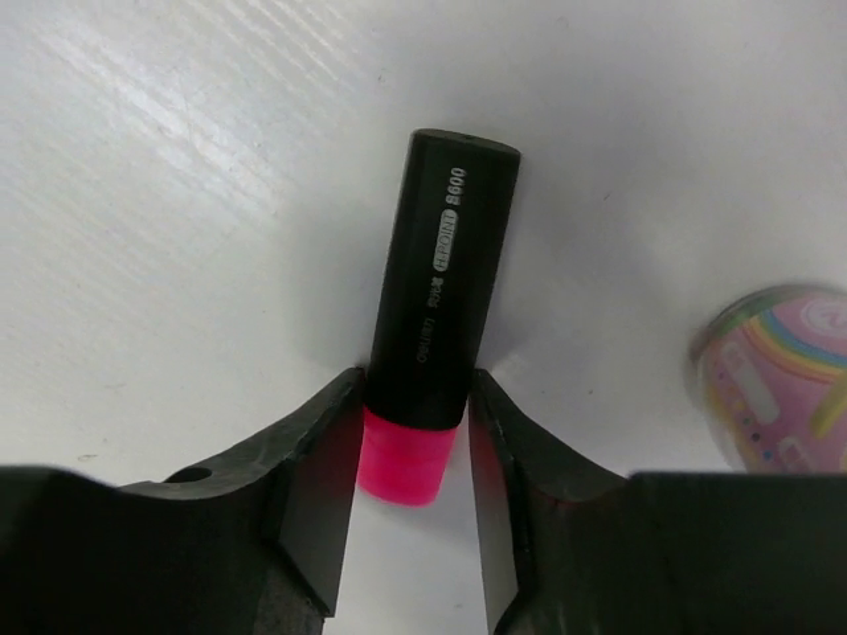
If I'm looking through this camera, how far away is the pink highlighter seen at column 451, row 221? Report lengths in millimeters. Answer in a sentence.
Measured from the camera, the pink highlighter seen at column 451, row 221 is 115 mm away.

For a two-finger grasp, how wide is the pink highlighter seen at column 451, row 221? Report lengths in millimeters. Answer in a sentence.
The span of the pink highlighter seen at column 451, row 221 from edge to edge is 26 mm.

